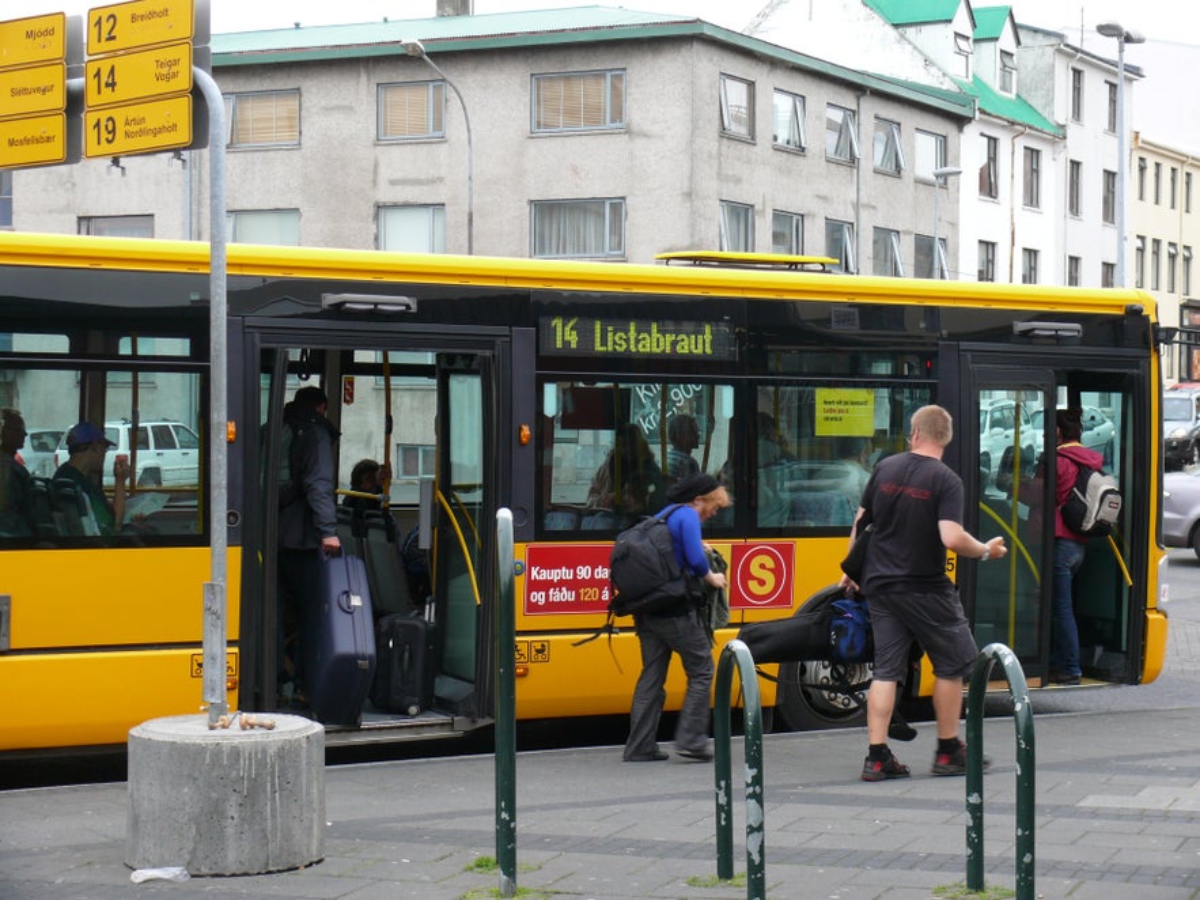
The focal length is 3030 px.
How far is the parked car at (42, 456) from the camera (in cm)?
1363.8
